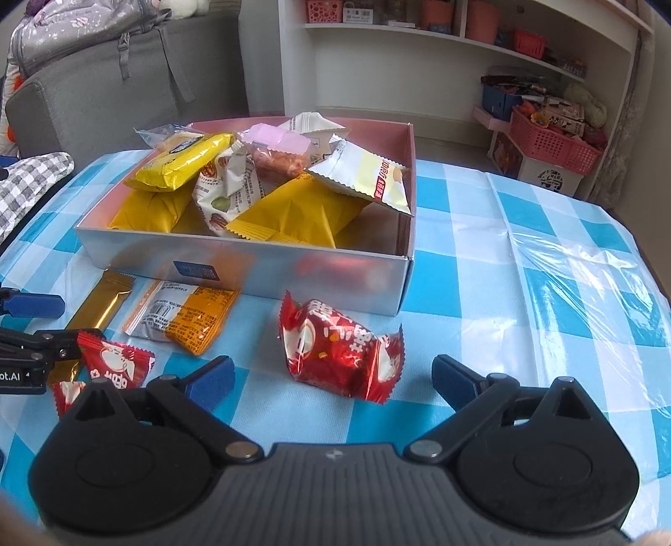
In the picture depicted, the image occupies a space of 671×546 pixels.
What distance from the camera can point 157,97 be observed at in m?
0.52

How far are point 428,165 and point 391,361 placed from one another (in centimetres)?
24.4

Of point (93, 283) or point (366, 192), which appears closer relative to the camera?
point (366, 192)

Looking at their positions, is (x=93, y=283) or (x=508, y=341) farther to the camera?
(x=93, y=283)

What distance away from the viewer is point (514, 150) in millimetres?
817

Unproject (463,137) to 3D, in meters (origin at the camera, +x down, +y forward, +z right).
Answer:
(-0.591, 1.073, 0.520)

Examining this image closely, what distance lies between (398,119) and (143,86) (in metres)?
0.92

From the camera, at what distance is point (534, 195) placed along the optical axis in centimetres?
28.1

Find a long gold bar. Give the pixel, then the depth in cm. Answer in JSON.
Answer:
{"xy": [101, 303], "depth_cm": 18.3}

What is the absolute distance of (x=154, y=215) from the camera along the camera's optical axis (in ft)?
0.68

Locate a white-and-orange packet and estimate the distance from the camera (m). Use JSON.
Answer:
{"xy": [185, 315], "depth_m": 0.170}

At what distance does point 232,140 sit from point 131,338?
16.5cm

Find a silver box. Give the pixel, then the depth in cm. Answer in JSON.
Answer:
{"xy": [235, 261], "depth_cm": 16.6}

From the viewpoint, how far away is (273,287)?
0.582ft

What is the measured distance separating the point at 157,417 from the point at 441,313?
0.16 m

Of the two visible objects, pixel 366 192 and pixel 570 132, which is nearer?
pixel 366 192

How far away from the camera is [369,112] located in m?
1.08

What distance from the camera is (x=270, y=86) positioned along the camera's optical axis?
979mm

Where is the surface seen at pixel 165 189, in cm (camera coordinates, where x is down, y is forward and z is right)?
(-6.5, 18.1, -11.3)

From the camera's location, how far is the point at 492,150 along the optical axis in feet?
3.30
